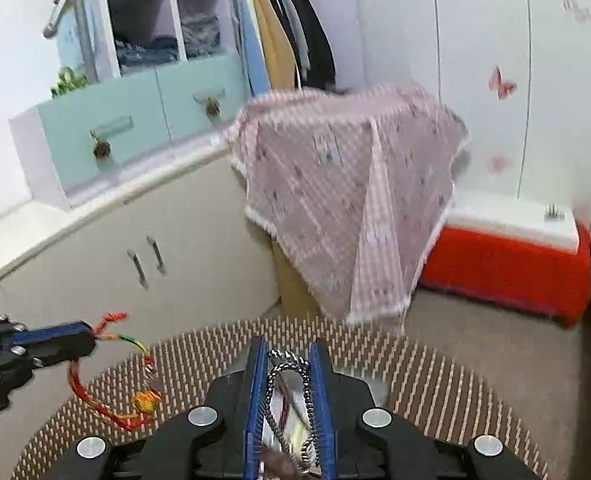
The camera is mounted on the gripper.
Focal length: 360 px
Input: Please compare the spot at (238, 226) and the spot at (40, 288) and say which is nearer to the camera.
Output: The spot at (40, 288), by the look of it.
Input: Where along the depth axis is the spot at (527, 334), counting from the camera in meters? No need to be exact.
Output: That's 1.19 m.
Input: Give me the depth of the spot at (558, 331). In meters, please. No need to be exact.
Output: About 1.16 m from the camera.
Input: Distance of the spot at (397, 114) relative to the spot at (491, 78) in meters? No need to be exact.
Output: Looks like 0.62 m.
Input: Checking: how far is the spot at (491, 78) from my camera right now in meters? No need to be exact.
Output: The depth is 1.22 m.
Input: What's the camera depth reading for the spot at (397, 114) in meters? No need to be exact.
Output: 0.99 m from the camera.
